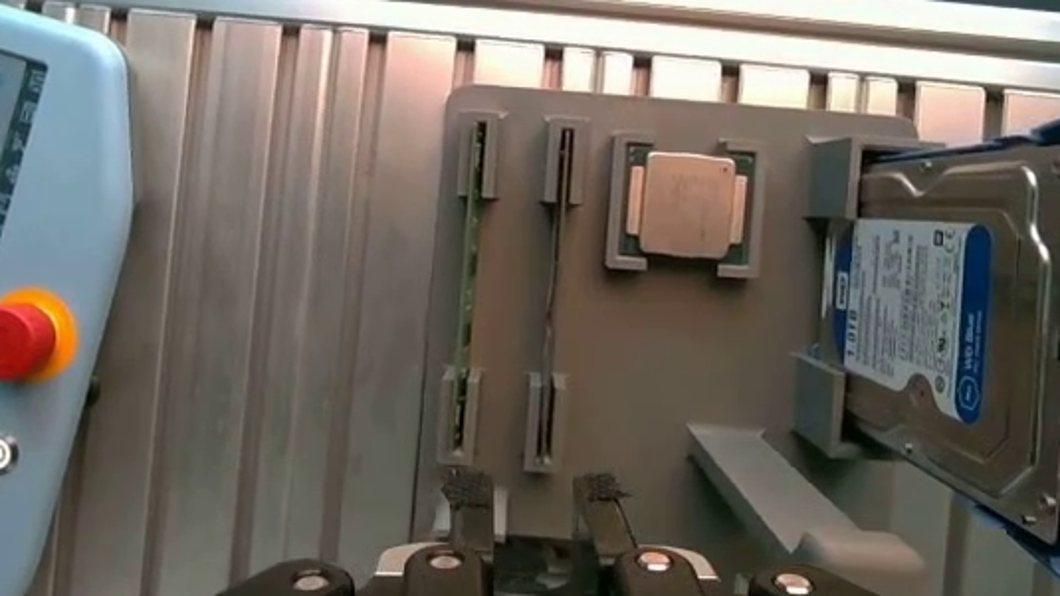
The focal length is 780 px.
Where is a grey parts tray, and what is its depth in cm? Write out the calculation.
Location: (682, 341)
Opposite edges: (432, 305), (811, 336)
Apparent size = √((811 − 432)² + (336 − 305)²) = 380 px
True size ≈ 16.7 cm
Distance from the camera = focal length × true size / apparent size = 780 × 16.7 / 380 = 34.3 cm
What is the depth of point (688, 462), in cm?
33.9
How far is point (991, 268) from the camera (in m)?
0.22
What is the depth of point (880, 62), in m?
0.35
